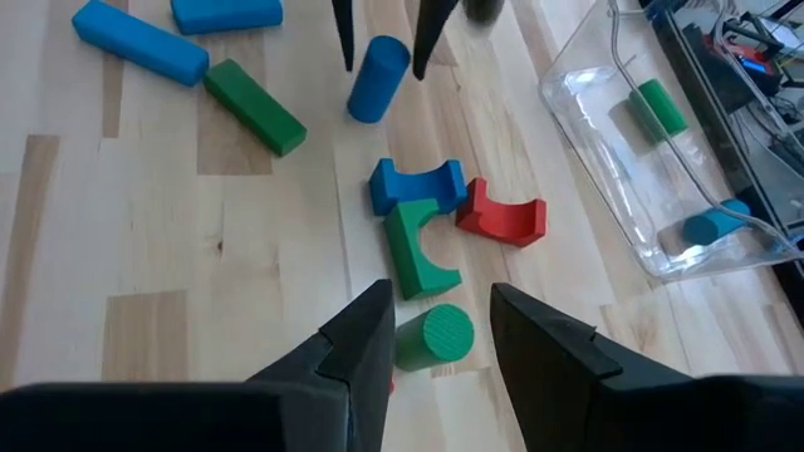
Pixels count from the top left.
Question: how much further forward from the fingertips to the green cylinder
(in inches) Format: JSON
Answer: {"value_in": 3.0}

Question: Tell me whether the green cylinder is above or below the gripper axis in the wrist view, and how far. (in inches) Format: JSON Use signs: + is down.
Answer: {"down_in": 2.7}

